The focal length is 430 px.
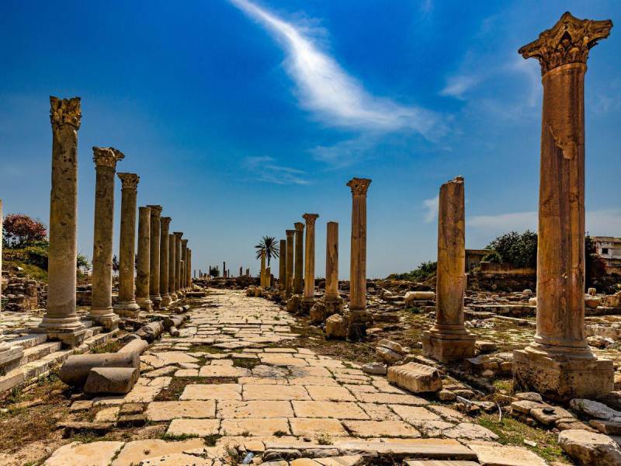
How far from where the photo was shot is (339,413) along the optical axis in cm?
563

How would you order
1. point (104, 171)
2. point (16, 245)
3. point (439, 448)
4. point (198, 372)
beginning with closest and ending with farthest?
point (439, 448), point (198, 372), point (104, 171), point (16, 245)

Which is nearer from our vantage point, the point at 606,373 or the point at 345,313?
the point at 606,373

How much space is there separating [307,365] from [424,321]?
8872 millimetres

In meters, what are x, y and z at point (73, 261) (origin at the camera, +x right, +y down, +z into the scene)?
(-5.21, 0.62, 9.50)

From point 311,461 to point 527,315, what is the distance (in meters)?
18.1

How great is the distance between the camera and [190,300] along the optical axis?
2717 cm

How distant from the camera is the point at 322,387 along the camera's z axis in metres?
6.99

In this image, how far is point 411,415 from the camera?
5676mm

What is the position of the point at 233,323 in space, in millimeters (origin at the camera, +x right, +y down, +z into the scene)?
(-2720, 3185, 15219)

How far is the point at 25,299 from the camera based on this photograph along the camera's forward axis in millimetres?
18891

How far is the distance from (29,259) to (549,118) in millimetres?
30582

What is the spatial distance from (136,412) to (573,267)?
21.0ft

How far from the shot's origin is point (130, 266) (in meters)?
15.3

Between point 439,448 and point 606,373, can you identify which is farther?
point 606,373

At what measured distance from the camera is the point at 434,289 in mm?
28625

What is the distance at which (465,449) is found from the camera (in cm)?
436

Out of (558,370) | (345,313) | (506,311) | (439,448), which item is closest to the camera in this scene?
(439,448)

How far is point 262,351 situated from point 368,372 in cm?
286

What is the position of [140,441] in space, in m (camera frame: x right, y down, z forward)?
(-1.74, 2.14, 4.43)

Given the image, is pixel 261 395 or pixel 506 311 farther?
pixel 506 311

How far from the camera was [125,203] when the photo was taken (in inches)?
628

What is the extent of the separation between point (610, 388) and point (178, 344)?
28.7 ft
